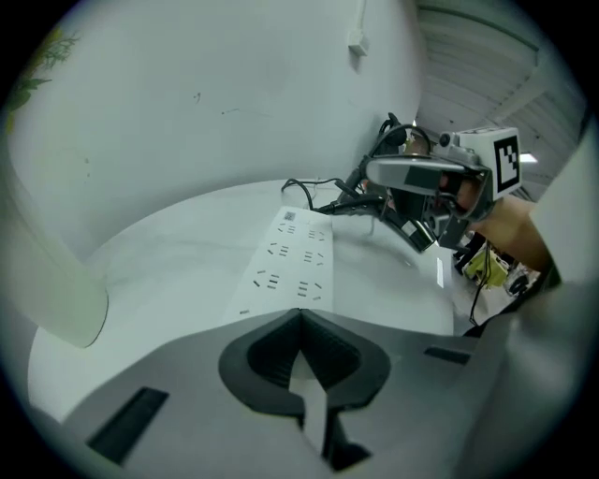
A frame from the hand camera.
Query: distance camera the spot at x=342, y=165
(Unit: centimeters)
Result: 67.7 cm
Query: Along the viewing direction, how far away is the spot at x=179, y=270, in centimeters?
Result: 14.7 cm
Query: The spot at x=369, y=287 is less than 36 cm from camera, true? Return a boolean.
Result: true
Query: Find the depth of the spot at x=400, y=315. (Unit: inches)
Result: 5.7 in
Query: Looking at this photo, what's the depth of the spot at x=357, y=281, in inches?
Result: 7.2 in
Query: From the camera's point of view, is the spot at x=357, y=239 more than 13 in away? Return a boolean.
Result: false
